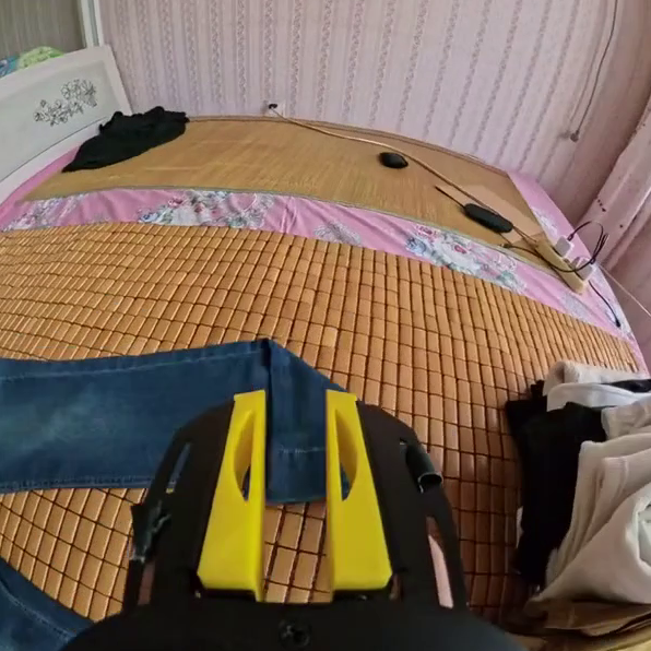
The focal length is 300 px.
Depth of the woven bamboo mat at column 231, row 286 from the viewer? 549 millimeters.
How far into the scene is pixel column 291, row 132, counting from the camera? 1224 millimeters.
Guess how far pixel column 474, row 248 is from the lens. 760 millimeters.
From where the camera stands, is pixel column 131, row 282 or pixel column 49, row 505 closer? Pixel column 49, row 505.
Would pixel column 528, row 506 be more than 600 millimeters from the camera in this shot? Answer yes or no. No.
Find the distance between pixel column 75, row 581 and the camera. 199 millimeters.
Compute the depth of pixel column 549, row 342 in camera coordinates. 569 millimeters.
